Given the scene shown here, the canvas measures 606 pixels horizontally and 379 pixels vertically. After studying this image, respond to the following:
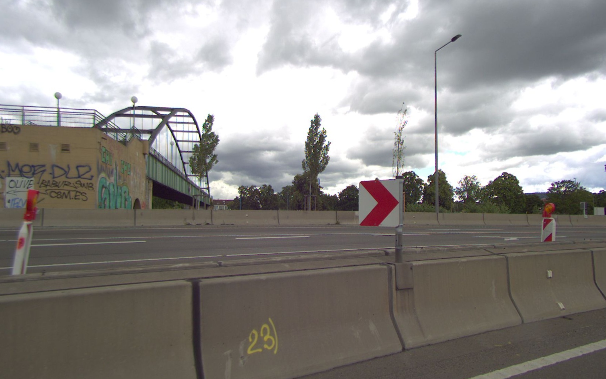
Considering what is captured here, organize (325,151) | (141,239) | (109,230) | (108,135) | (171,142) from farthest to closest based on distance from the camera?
(171,142), (325,151), (108,135), (109,230), (141,239)

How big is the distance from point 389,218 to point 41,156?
18546 mm

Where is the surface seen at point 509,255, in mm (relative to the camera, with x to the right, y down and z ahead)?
(2717, 841, 4848)

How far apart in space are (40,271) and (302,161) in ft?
58.6

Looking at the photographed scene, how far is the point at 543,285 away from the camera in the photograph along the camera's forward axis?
5107mm

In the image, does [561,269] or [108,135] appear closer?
[561,269]

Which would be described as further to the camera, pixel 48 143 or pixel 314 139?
pixel 314 139

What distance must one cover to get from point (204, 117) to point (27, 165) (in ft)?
30.1

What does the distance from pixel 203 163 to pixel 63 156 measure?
691cm

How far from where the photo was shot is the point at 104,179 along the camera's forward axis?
61.5 ft

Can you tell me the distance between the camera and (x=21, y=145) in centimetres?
1672

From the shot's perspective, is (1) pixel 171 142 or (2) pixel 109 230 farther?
(1) pixel 171 142

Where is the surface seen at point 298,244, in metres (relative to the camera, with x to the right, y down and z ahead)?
(-0.15, 1.65, 11.38)

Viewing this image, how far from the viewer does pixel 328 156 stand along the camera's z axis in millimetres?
23051

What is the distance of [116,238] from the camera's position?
1137 cm

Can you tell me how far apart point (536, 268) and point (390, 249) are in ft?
18.0

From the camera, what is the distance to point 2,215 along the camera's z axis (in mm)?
4755

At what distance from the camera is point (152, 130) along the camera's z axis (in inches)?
1280

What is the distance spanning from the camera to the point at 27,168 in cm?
1672

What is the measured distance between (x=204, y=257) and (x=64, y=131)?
13113mm

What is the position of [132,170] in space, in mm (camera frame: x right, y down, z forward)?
(-11322, -1211, 24007)

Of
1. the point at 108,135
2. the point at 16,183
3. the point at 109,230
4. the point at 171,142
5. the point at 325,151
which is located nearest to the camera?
the point at 109,230

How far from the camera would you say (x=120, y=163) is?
842 inches
